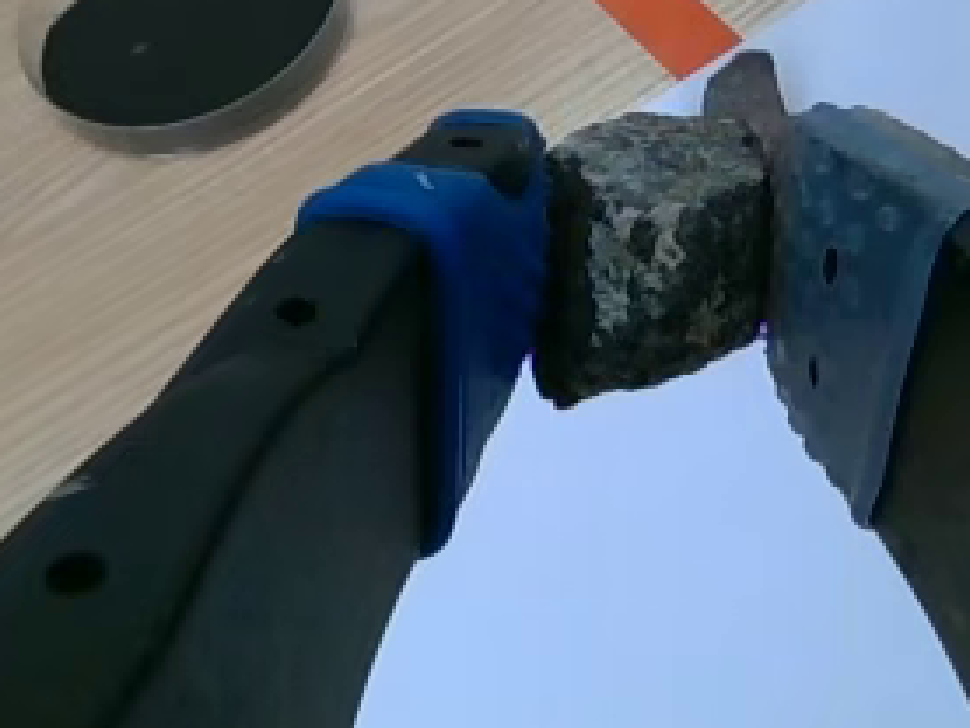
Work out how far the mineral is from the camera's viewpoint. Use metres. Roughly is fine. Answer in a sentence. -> Along the camera's viewing axis, the mineral is 0.14 m out.
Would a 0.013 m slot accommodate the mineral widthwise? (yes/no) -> no
